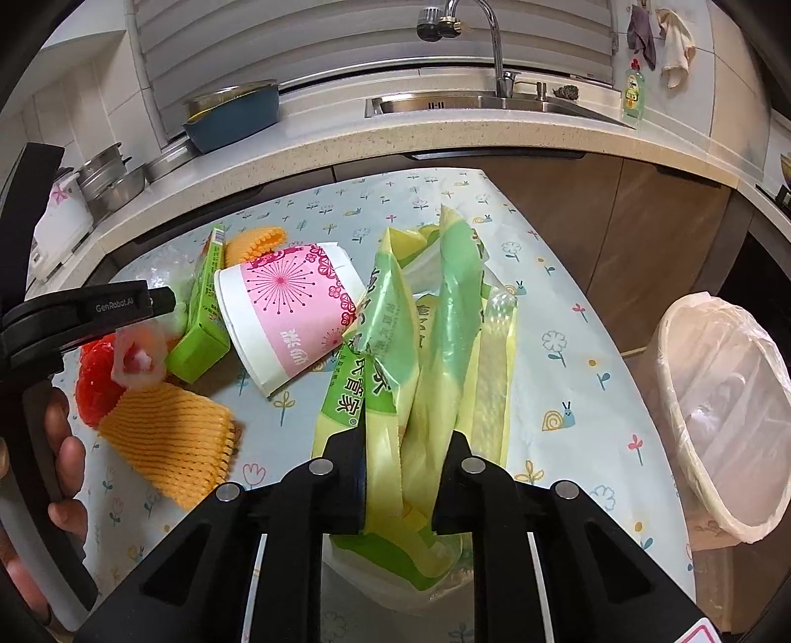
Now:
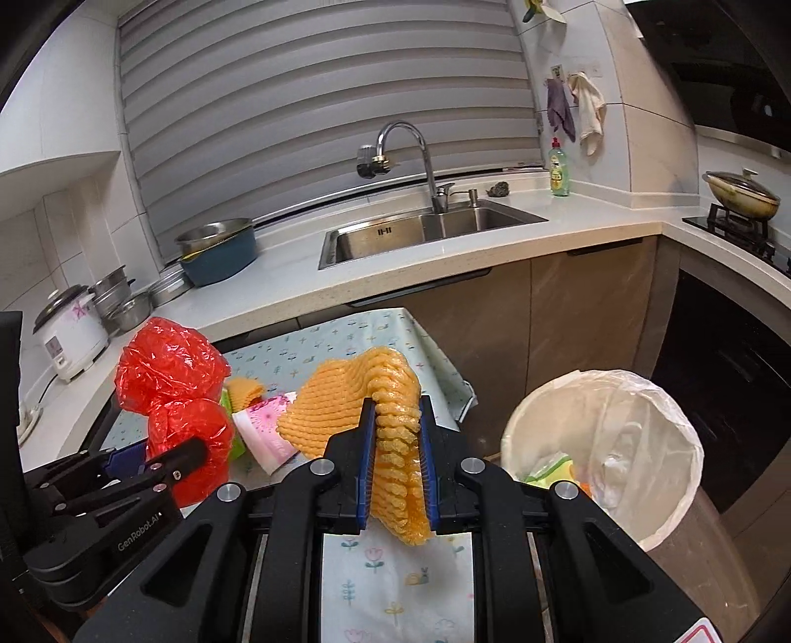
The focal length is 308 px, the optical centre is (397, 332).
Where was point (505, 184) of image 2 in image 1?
[574, 88]
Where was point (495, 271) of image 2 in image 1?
[586, 159]
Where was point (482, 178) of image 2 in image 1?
[549, 77]
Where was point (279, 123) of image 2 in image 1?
out of view
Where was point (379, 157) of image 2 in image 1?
[449, 18]
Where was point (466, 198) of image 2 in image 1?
[532, 91]
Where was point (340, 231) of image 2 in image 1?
[383, 99]
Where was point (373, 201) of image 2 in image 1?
[426, 74]
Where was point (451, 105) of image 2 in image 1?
out of view
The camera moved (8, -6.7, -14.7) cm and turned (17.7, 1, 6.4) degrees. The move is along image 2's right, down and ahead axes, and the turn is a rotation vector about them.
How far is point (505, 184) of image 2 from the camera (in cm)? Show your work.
In image 1: (574, 88)
Lens distortion: too large to triangulate
Estimated depth ~ 98.6 cm
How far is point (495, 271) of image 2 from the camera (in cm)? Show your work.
In image 1: (586, 159)
Lens distortion: too large to triangulate
Estimated depth ~ 60.7 cm
